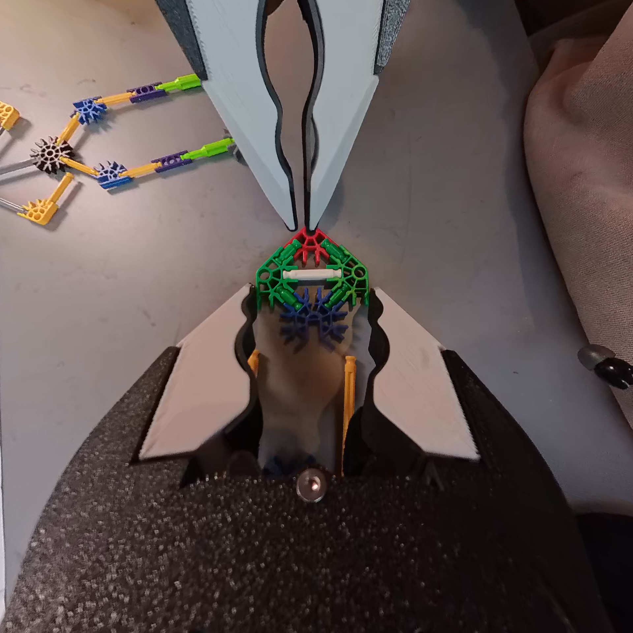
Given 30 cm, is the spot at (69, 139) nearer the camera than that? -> Yes
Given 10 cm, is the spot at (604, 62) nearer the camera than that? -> No
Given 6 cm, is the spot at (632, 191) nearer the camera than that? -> No
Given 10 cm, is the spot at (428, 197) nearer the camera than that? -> No
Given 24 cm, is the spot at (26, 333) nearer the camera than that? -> Yes
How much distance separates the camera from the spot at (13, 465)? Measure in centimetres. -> 13.3 cm
